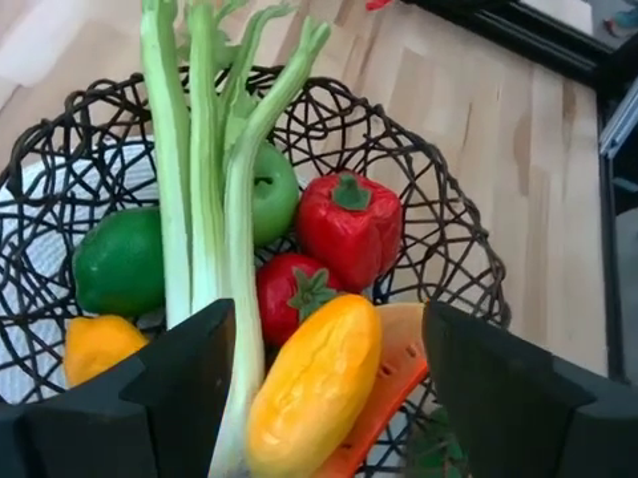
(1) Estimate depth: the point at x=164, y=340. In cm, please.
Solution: 7.9 cm from the camera.
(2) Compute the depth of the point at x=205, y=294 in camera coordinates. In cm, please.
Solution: Somewhere near 23.7 cm.
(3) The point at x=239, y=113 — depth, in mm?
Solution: That's 249 mm.
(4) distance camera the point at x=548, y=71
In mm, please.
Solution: About 572 mm.
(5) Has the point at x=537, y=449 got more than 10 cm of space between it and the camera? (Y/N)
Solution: N
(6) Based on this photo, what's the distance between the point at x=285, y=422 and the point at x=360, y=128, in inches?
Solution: Roughly 11.8 in in a straight line.
